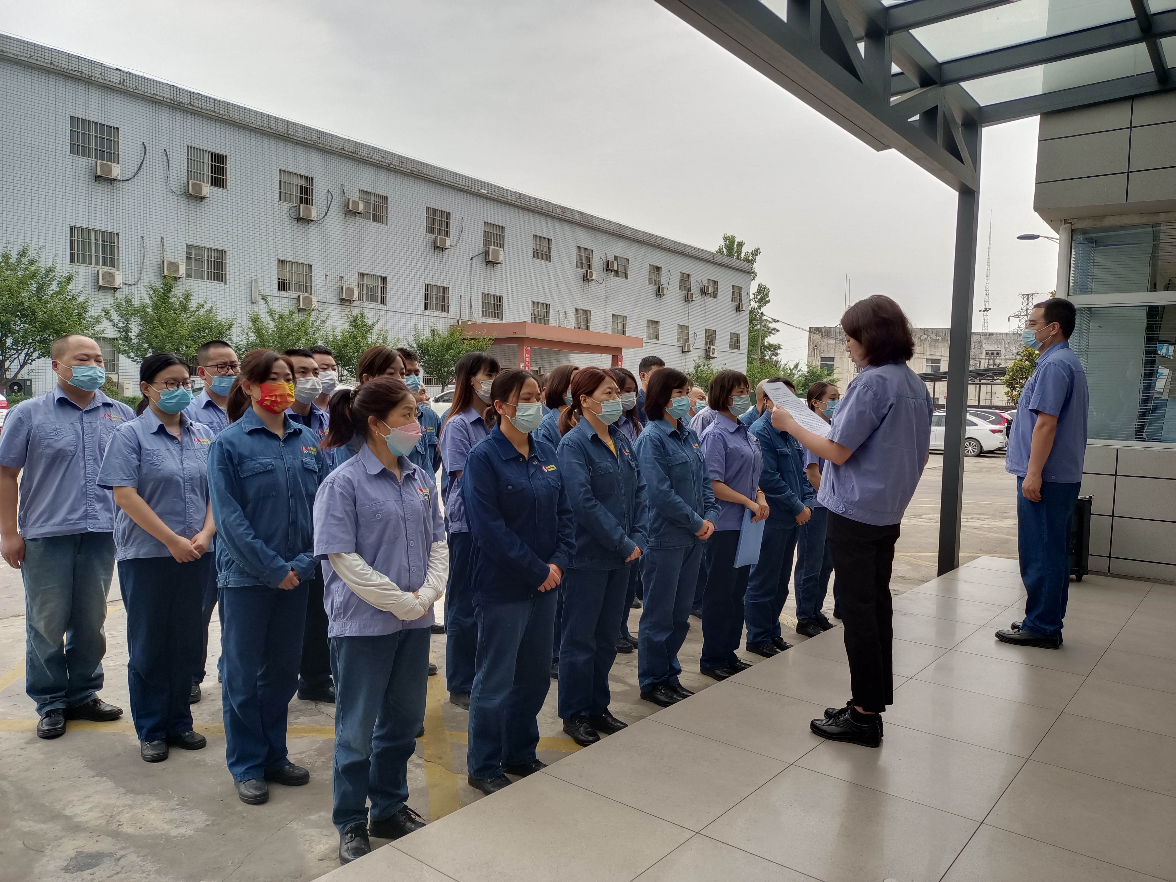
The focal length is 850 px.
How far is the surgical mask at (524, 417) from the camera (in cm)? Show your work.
Edge pixels: (510, 418), (542, 418)
True size across the view ≈ 11.4 cm
Size in the image = 542 - 510 = 32 px
Depth = focal length · true size / size in the image = 850 · 11.4 / 32 = 302.8 cm
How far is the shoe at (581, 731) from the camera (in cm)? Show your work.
Edge pixels: (563, 731), (597, 731)
True size across the view ≈ 14.6 cm
Size in the image = 597 - 563 = 34 px
Depth = focal length · true size / size in the image = 850 · 14.6 / 34 = 365.0 cm
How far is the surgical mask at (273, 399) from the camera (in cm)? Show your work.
Edge pixels: (256, 401), (294, 401)
True size across the view ≈ 13.6 cm
Size in the image = 294 - 256 = 38 px
Depth = focal length · true size / size in the image = 850 · 13.6 / 38 = 304.2 cm
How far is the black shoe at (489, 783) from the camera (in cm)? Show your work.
Edge pixels: (469, 784), (512, 783)
True size across the view ≈ 16.2 cm
Size in the image = √((512 - 469)² + (784 - 783)²) = 43 px
Depth = focal length · true size / size in the image = 850 · 16.2 / 43 = 320.2 cm
